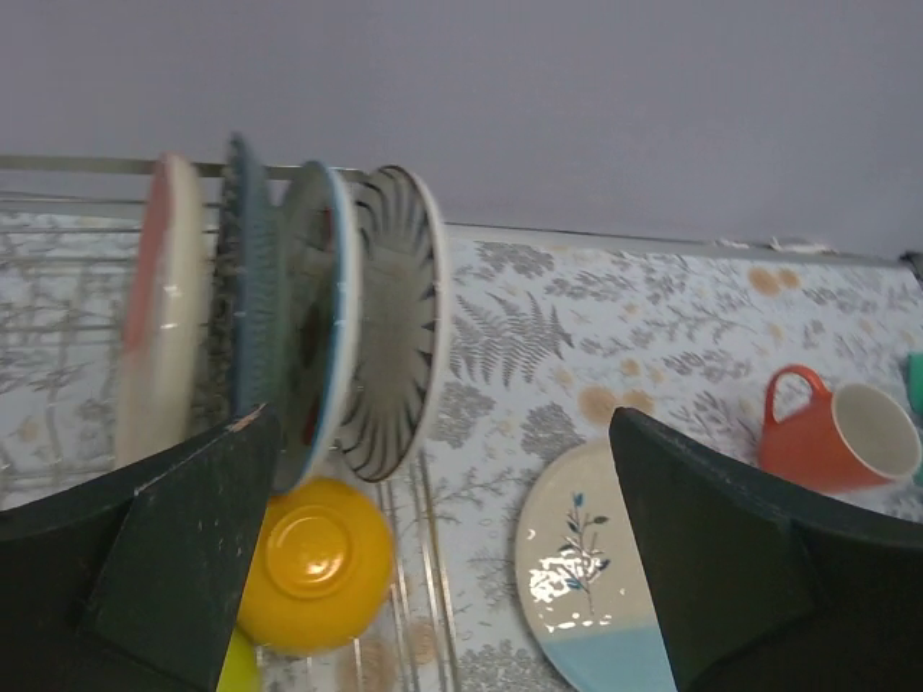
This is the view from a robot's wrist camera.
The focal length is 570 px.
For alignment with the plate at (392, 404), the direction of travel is left.
